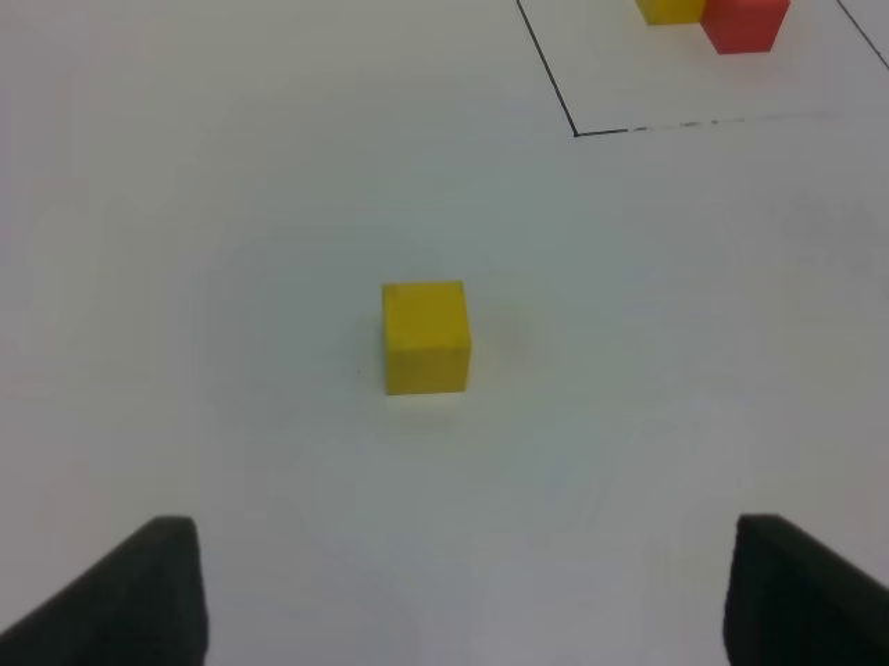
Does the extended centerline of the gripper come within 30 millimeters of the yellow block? no
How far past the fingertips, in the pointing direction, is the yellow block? Estimated 249 millimeters.
